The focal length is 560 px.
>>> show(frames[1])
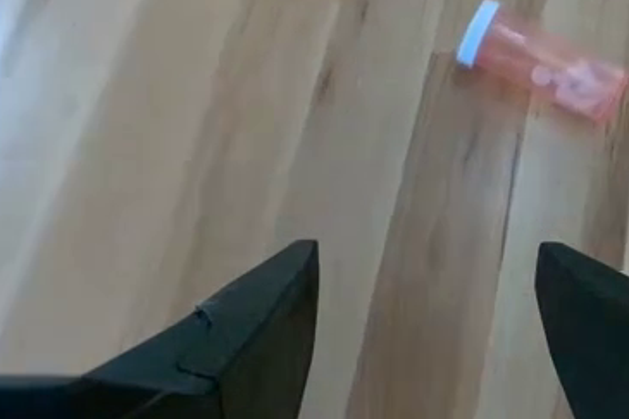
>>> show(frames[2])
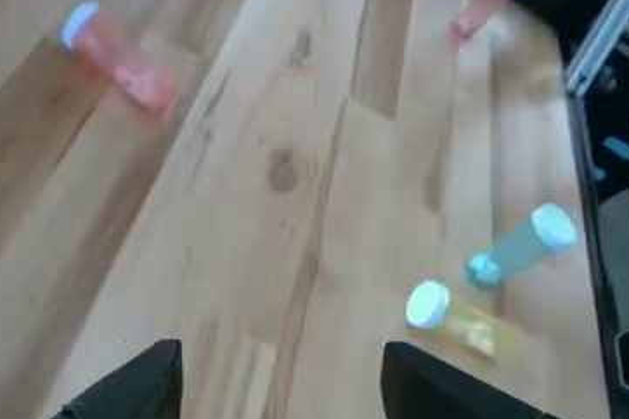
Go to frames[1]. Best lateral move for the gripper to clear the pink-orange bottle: left.
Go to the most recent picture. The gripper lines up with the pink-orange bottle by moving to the left.
